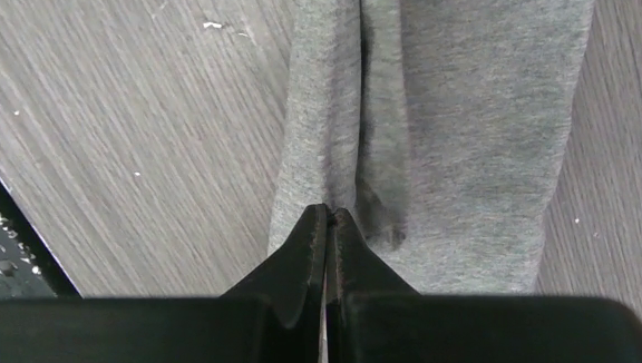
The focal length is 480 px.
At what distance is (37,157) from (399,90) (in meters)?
0.154

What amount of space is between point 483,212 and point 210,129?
0.117 meters

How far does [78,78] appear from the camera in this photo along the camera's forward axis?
19.0 centimetres

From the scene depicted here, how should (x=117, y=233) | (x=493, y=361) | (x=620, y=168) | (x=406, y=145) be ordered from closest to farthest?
(x=493, y=361), (x=406, y=145), (x=620, y=168), (x=117, y=233)

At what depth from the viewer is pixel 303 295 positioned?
3.15 inches

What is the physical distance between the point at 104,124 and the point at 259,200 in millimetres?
71

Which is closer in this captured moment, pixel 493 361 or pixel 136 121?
pixel 493 361

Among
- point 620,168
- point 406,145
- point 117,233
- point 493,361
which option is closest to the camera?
point 493,361

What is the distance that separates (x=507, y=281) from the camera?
0.210 m

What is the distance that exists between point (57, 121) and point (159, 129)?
4.2cm

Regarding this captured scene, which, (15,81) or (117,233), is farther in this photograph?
(117,233)

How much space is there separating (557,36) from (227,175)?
139mm

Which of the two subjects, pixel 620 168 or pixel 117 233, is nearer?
pixel 620 168

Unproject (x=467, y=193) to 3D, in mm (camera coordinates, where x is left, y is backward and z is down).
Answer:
(-60, -194, 5)

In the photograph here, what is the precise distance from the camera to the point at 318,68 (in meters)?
0.158

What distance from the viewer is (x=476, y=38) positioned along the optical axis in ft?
0.560

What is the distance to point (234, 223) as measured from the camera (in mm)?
215

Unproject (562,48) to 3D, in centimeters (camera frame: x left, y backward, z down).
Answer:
(-8.8, -17.0, -4.9)

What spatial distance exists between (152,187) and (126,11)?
2.87 inches

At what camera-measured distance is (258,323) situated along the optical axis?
1.58 inches

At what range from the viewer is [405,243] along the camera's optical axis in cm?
19.8

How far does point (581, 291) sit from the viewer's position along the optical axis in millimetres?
222

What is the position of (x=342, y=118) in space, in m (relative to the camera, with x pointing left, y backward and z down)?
(-0.008, -0.165, -0.022)
